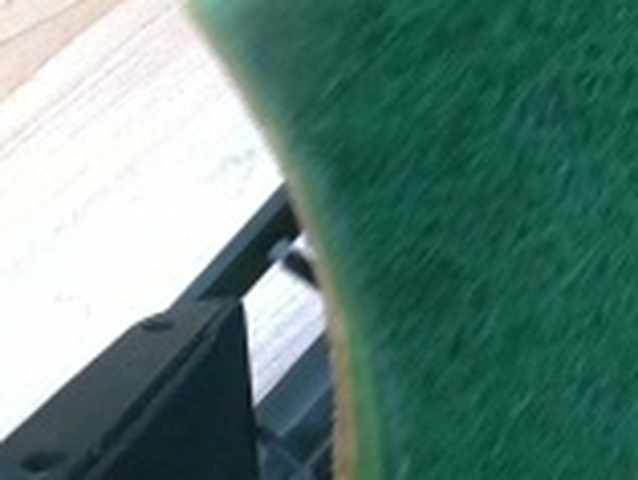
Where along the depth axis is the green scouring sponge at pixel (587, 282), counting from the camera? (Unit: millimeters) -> 85
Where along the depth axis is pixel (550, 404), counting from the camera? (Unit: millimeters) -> 88
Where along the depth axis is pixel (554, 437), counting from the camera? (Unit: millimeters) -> 89
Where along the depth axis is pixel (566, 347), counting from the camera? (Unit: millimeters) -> 86
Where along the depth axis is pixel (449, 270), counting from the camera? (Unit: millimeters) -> 84
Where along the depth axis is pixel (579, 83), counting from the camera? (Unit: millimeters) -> 80
